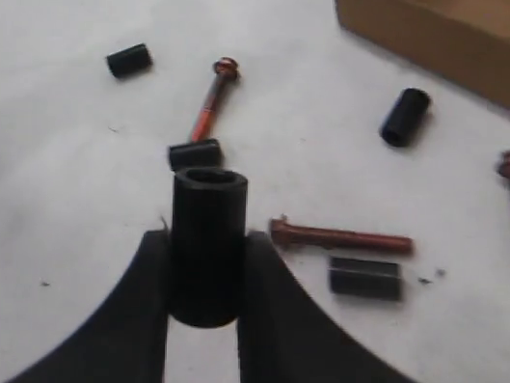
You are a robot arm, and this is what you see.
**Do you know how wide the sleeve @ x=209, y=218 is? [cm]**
roughly 1.6 centimeters

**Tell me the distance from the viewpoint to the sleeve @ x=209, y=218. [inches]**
That's 3.9 inches.

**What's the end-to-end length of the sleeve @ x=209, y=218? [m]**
Roughly 0.036 meters.

